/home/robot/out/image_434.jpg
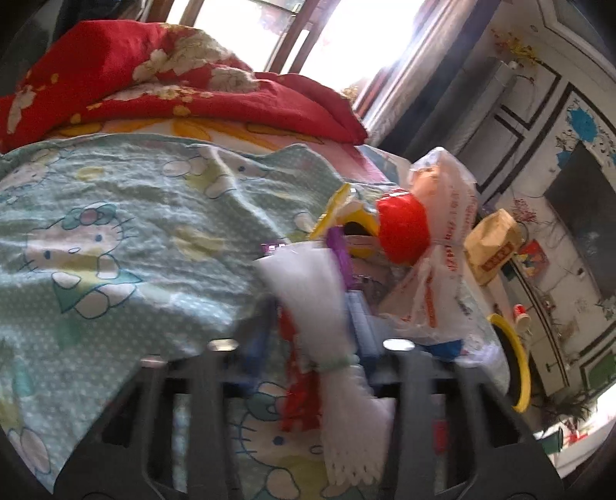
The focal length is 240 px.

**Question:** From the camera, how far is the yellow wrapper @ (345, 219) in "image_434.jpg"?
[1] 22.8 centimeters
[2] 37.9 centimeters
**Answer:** 1

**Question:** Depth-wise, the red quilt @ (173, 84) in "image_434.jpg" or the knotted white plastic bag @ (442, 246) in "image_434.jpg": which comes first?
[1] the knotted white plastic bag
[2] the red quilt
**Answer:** 1

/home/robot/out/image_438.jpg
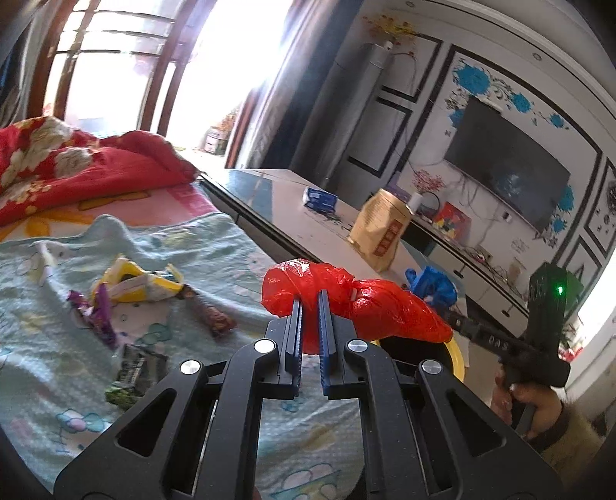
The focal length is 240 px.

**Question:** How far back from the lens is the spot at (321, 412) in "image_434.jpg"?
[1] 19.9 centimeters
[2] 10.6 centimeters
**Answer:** 2

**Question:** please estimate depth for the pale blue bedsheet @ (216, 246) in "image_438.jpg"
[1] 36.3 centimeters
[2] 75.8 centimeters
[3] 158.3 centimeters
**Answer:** 1

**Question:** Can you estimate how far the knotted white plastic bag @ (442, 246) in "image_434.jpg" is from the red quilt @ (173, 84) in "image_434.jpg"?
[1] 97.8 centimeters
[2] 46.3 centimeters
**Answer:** 2

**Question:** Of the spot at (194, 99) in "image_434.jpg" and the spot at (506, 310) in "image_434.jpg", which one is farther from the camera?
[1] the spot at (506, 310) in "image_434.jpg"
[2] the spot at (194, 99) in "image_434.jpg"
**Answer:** 1

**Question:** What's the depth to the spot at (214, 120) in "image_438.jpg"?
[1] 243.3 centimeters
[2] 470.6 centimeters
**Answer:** 1

